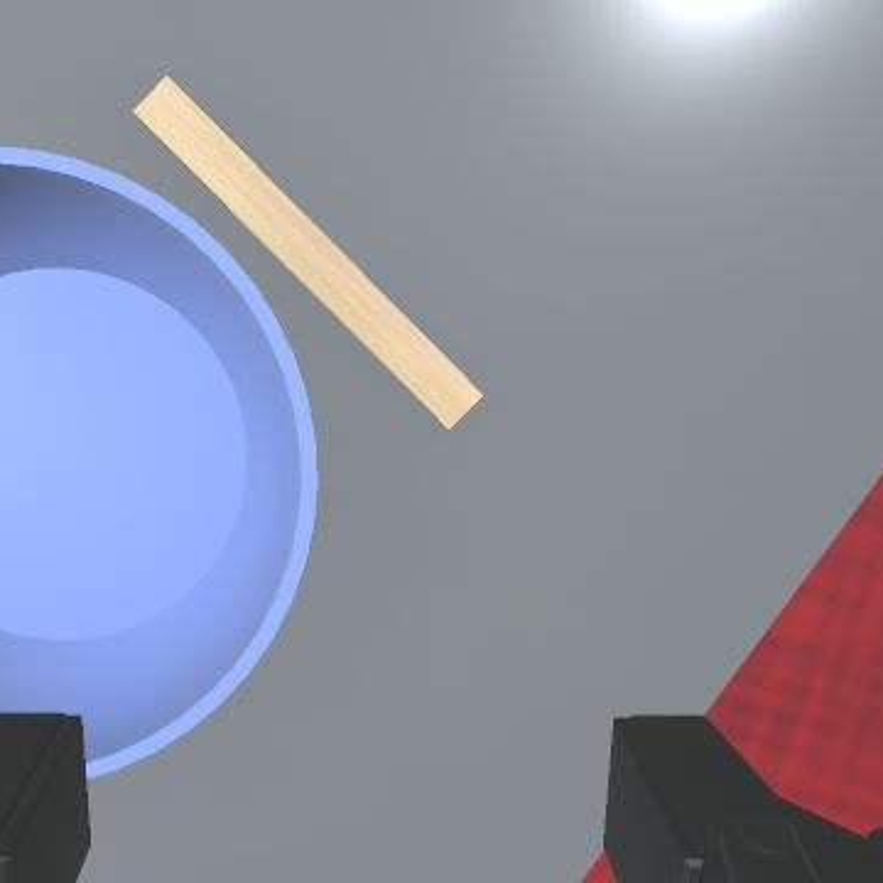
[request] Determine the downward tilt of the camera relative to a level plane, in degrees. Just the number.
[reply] 83
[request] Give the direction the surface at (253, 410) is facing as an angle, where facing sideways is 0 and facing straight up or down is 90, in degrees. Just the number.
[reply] 34
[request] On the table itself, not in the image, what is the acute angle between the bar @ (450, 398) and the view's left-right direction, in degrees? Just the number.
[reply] 45
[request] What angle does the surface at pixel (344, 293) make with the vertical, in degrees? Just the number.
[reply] 90
